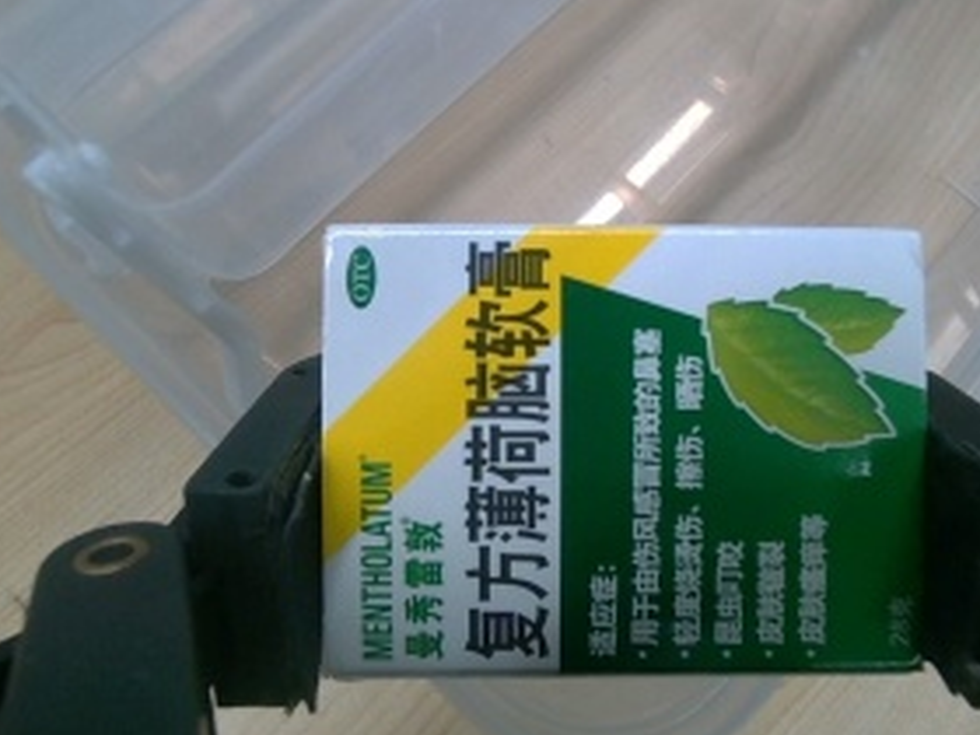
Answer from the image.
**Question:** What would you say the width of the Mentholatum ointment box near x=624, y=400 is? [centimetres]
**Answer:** 6.1 cm

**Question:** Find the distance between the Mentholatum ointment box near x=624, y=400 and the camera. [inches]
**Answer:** 3.0 in

